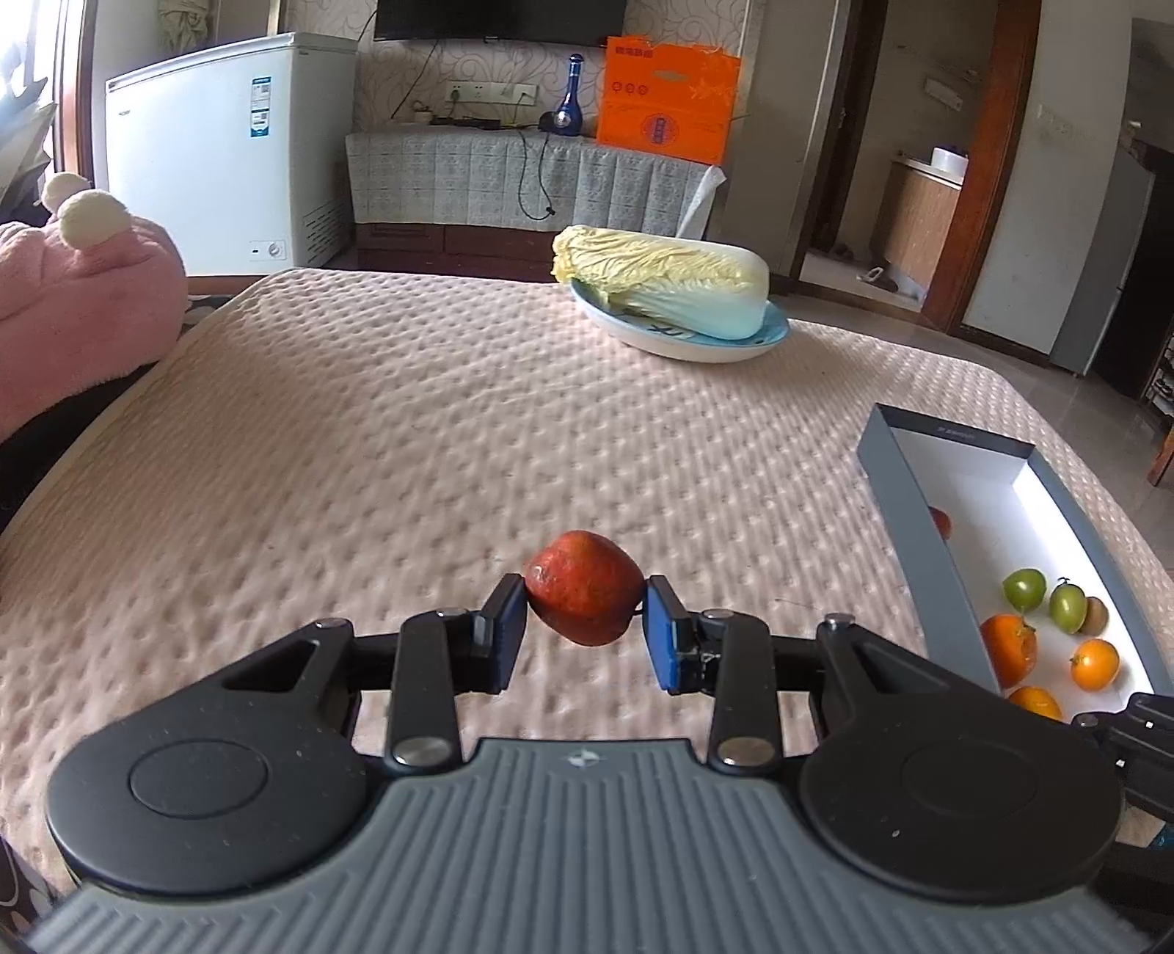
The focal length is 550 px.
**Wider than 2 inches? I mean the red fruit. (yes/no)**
No.

